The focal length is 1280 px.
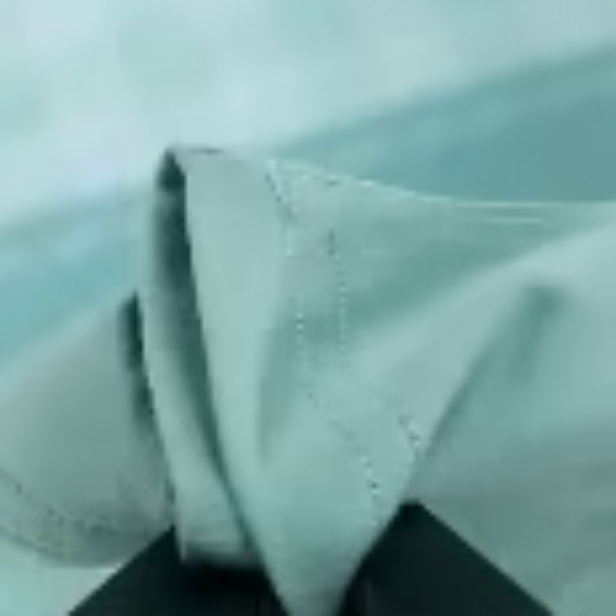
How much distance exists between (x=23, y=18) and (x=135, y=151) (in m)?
0.08

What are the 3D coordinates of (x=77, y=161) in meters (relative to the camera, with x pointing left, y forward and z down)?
(0.106, 0.587, -0.067)

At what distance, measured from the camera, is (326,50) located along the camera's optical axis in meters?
0.61

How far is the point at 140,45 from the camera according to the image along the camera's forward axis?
1.985 ft

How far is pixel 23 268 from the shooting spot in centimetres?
57.2

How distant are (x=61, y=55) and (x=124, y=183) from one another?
0.07 meters

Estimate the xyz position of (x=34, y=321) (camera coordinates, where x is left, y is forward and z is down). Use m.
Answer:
(0.121, 0.567, 0.006)

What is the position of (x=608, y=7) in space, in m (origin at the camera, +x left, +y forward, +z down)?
(-0.149, 0.632, -0.150)

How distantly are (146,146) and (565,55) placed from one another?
210 millimetres

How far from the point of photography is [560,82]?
2.035 ft

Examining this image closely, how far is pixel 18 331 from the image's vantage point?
565mm

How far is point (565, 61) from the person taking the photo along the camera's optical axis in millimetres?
624

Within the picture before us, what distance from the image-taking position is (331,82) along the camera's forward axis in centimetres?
61.0

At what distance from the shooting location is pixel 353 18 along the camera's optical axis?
24.38 inches

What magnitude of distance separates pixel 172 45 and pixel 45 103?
66 mm

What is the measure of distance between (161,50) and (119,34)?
0.84 inches

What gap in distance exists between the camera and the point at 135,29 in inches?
23.90

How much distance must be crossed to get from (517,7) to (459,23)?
31mm
